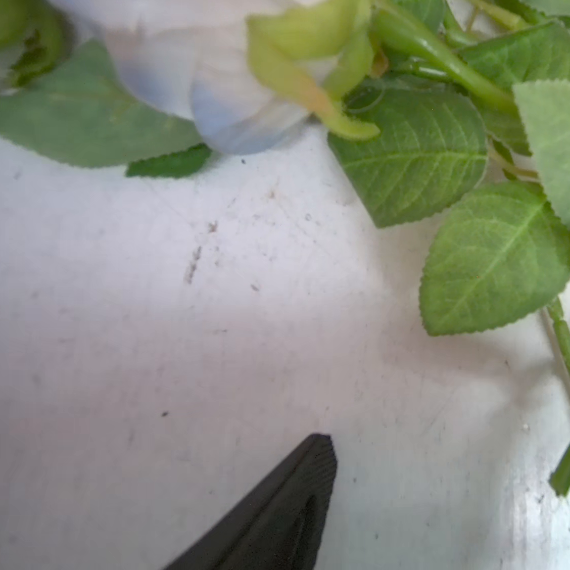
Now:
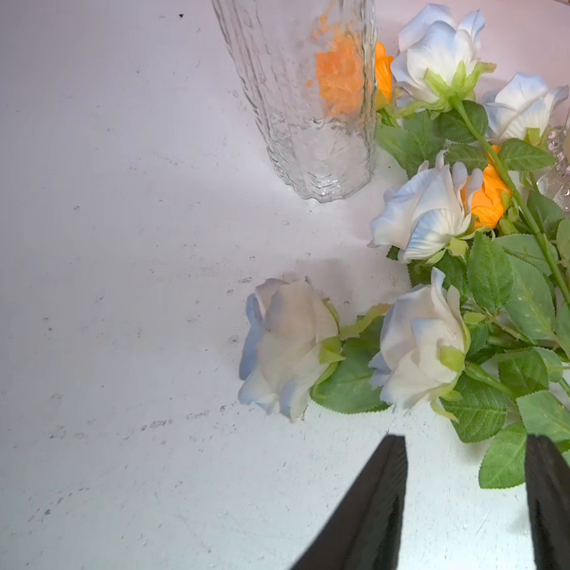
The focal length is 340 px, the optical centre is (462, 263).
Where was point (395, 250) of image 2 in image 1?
out of view
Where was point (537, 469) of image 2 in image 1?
on the gripper
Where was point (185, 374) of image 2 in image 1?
out of view
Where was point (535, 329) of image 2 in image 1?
out of view
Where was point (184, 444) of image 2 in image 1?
out of view
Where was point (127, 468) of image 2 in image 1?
out of view
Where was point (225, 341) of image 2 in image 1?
out of view
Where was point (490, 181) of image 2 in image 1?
out of view
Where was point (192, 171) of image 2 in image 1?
out of view
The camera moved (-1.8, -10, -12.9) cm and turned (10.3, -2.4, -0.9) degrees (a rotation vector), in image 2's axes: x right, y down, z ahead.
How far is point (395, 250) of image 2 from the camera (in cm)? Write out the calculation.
Match in image 1: out of view, so can't triangulate
Depth ≈ 27.1 cm
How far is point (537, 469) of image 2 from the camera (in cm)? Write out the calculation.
Match in image 1: it moves with the camera, so can't triangulate
Depth ≈ 8.1 cm
